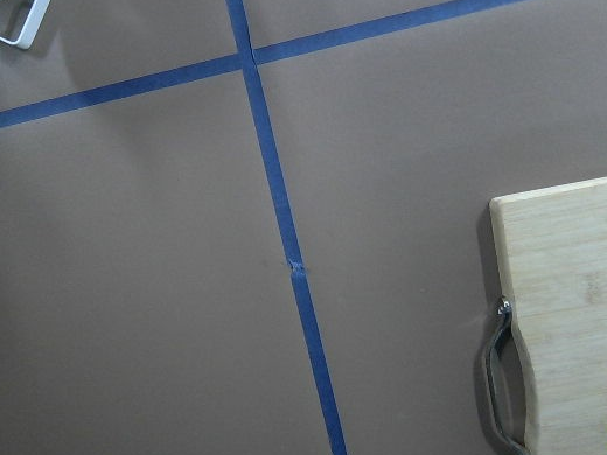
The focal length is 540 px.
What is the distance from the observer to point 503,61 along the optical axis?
13.28 inches

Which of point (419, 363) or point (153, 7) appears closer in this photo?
point (153, 7)

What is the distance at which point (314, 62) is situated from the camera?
1.103 feet

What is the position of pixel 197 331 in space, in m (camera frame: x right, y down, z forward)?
(-0.069, 0.068, 0.353)

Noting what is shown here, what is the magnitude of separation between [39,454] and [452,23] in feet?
1.273

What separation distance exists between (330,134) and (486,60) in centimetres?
10.5

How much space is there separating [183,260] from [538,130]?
237 millimetres

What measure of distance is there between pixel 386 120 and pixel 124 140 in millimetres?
166

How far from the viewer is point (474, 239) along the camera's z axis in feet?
1.143

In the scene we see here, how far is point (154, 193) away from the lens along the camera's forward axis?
0.343m

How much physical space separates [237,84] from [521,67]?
0.175 metres

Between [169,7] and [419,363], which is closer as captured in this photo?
[169,7]

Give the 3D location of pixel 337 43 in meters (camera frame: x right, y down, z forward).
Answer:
(0.021, -0.114, 0.335)

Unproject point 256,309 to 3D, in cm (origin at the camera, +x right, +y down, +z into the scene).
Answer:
(-3.1, 5.3, 35.2)

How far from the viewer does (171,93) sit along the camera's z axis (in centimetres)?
33.7

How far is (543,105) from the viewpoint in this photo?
0.340 meters

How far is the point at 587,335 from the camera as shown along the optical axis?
1.113 ft

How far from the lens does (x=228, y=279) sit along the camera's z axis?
350mm

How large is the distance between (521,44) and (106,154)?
0.874 ft

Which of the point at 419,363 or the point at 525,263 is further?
the point at 419,363

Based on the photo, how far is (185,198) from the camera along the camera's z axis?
0.344 meters
